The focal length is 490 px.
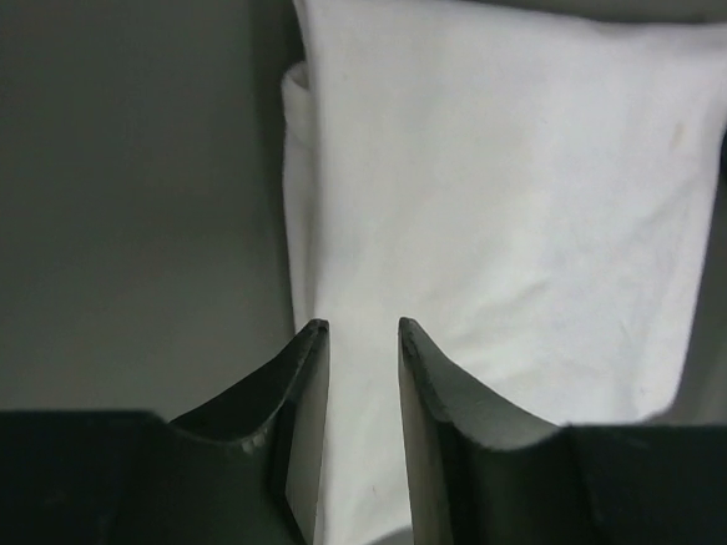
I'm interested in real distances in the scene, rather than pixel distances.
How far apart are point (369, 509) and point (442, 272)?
122 millimetres

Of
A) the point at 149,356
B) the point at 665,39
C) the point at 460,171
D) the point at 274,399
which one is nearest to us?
the point at 274,399

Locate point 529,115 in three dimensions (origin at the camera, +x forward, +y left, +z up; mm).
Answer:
(198, -68, 64)

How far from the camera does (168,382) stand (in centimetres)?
17.7

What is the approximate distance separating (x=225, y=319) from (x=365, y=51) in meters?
0.106

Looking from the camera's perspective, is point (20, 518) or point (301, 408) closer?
point (20, 518)

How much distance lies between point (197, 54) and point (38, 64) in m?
0.043

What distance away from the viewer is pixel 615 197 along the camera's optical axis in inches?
9.67

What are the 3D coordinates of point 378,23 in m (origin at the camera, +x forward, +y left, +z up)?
(0.156, -0.005, 0.081)

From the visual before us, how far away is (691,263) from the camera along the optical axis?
0.981 ft

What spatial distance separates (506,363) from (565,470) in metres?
0.216

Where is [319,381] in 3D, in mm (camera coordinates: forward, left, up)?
(119, 11, -26)

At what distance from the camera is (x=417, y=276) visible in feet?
0.650

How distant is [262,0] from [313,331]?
105 mm

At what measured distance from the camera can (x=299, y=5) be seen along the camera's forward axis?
14.6 cm

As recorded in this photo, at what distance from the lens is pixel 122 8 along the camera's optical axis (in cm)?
13.5

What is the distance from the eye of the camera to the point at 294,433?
0.078m

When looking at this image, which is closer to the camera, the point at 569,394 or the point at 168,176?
the point at 168,176

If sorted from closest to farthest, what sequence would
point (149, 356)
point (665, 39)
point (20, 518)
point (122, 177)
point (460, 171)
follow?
point (20, 518), point (122, 177), point (149, 356), point (460, 171), point (665, 39)

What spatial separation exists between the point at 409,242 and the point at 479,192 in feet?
0.122

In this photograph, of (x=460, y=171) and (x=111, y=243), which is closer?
(x=111, y=243)

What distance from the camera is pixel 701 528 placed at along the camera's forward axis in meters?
0.030

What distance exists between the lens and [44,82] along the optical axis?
132 millimetres
